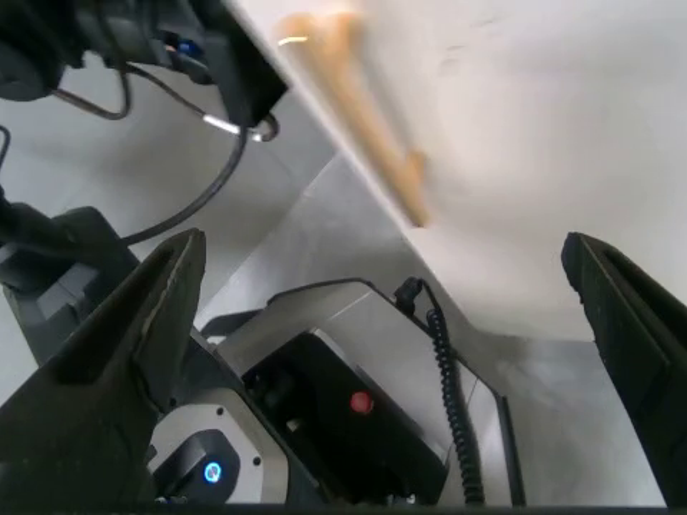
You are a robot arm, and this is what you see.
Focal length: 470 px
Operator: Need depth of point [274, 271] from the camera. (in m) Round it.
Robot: I'd say 0.97 m.
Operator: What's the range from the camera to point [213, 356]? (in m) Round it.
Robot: It's 0.65 m away.
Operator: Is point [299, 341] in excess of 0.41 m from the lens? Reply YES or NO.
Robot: YES
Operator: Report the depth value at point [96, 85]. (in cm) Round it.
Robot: Roughly 68 cm.
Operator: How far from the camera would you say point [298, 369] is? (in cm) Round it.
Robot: 79 cm.
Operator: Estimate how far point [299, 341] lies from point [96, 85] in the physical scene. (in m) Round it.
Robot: Just about 0.50 m.
